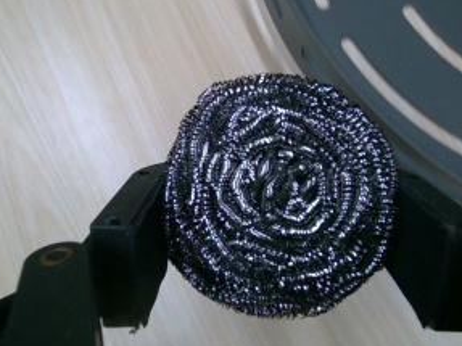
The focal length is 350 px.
What width must the gripper clear to close on the round steel scouring ball? In cm, please.
4.6cm
Estimate the true distance between the dark grey quarter-round corner rack at <445, 44> and the round steel scouring ball at <282, 185>. In cm, please.
18.4cm
Distance of the round steel scouring ball from the lens? In cm, please.
6.8cm
